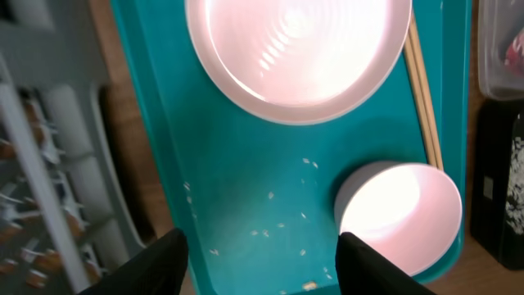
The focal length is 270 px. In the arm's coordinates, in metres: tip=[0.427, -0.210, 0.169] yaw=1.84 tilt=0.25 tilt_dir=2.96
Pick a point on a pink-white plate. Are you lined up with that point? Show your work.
Pink-white plate: pixel (299, 56)
Going straight down, the gripper lands at: (242, 144)
Error right in the picture ≈ 0.051 m
Error up in the picture ≈ 0.081 m
Picture right, in the arm's axes = (cos(yaw), sin(yaw)) = (cos(1.84), sin(1.84)) = (-0.266, 0.964)
Picture up, in the arm's axes = (-sin(yaw), cos(yaw)) = (-0.964, -0.266)
Move = error right × picture right + error up × picture up = 0.051 × (-0.266, 0.964) + 0.081 × (-0.964, -0.266) = (-0.092, 0.028) m
Goal = tip + move = (0.427, -0.210) + (-0.092, 0.028) = (0.335, -0.182) m
Length of the move = √((-0.092)² + 0.028²) = 0.096 m
Lined up (within 0.02 m)? 0.096 ≥ 0.02, so no
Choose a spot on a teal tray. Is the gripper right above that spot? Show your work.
Teal tray: pixel (232, 154)
Going straight down, the gripper lands at: (242, 144)
Error right in the picture ≈ -0.011 m
Error up in the picture ≈ -0.010 m
Picture right, in the arm's axes = (cos(yaw), sin(yaw)) = (cos(1.84), sin(1.84)) = (-0.266, 0.964)
Picture up, in the arm's axes = (-sin(yaw), cos(yaw)) = (-0.964, -0.266)
Move = error right × picture right + error up × picture up = -0.011 × (-0.266, 0.964) + (-0.010) × (-0.964, -0.266) = (0.013, -0.008) m
Goal = tip + move = (0.427, -0.210) + (0.013, -0.008) = (0.440, -0.218) m
Length of the move = √(0.013² + (-0.008)²) = 0.015 m
Lined up (within 0.02 m)? 0.015 < 0.02, so yes
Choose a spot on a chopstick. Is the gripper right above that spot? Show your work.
Chopstick: pixel (412, 46)
Going straight down, the gripper lands at: (242, 144)
Error right in the picture ≈ 0.157 m
Error up in the picture ≈ 0.093 m
Picture right, in the arm's axes = (cos(yaw), sin(yaw)) = (cos(1.84), sin(1.84)) = (-0.266, 0.964)
Picture up, in the arm's axes = (-sin(yaw), cos(yaw)) = (-0.964, -0.266)
Move = error right × picture right + error up × picture up = 0.157 × (-0.266, 0.964) + 0.093 × (-0.964, -0.266) = (-0.131, 0.127) m
Goal = tip + move = (0.427, -0.210) + (-0.131, 0.127) = (0.296, -0.083) m
Length of the move = √((-0.131)² + 0.127²) = 0.182 m
Lined up (within 0.02 m)? 0.182 ≥ 0.02, so no
